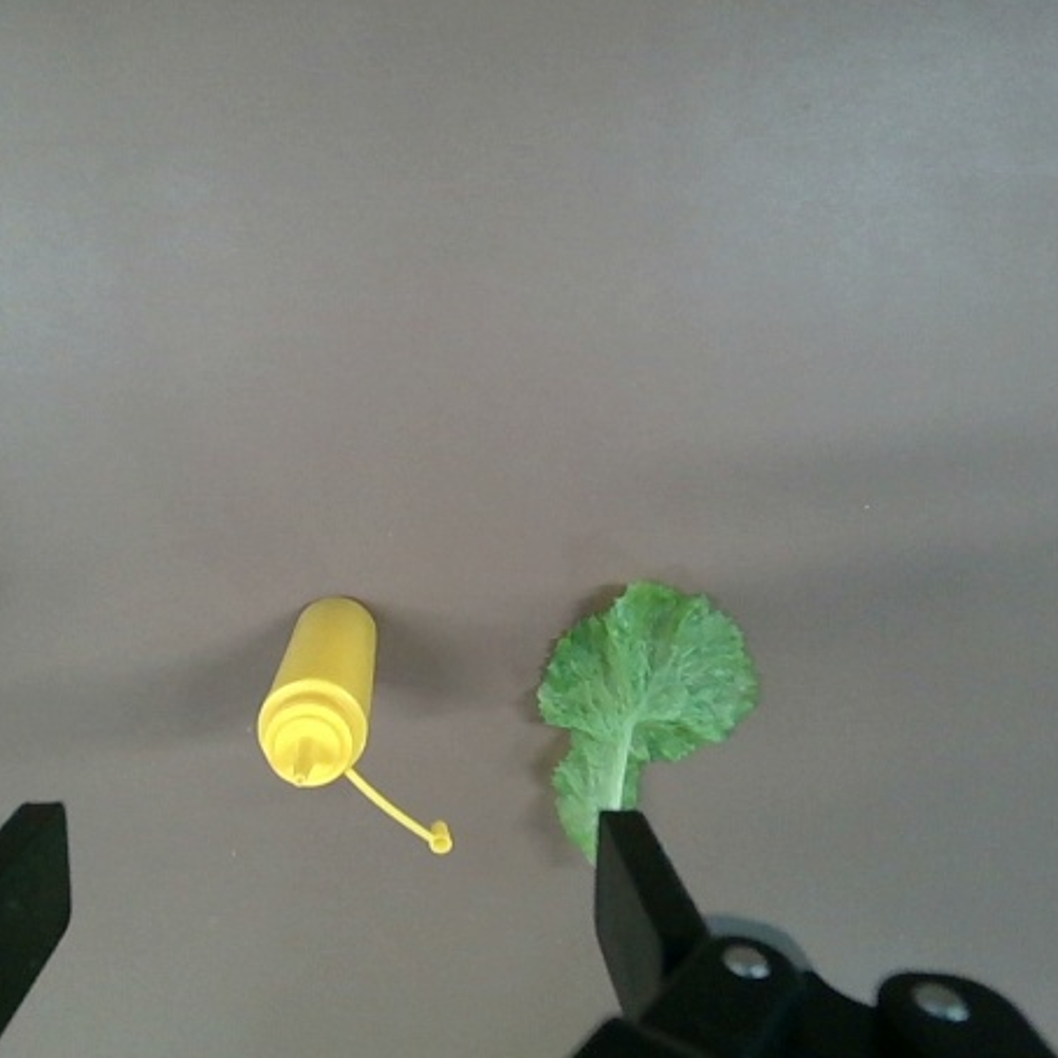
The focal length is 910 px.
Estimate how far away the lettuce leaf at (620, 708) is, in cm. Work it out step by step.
Physical size ~ 13.0 cm
Edges: (558, 767), (723, 613)
Apparent size = sqrt((723 - 558)**2 + (767 - 613)**2) = 226 px
Depth = focal length * physical size / apparent size = 910 * 13.0 / 226 = 52.3 cm
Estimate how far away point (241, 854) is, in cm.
55.1
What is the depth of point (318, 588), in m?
0.518
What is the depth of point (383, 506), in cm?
50.9
